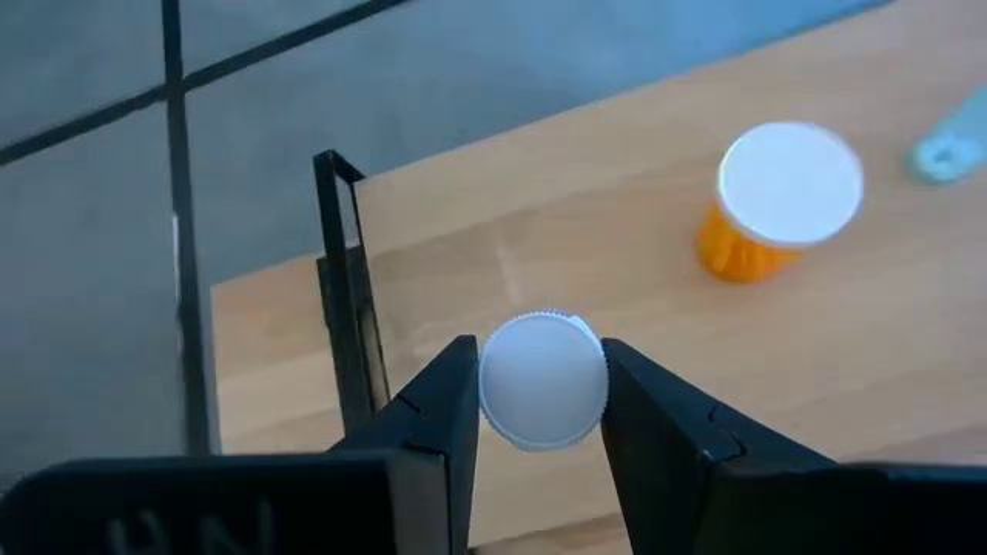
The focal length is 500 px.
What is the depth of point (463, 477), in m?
0.084
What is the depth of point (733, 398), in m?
0.217
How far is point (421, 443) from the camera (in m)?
0.063
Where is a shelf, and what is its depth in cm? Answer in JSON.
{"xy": [619, 309], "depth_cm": 23.7}
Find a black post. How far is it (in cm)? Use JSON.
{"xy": [347, 278], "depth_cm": 23.5}
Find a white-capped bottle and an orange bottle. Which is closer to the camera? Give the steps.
White-capped bottle: at (542, 380), depth: about 9.6 cm
Orange bottle: at (778, 201), depth: about 17.1 cm
Compare the depths: 9.6 < 17.1
Closer: white-capped bottle
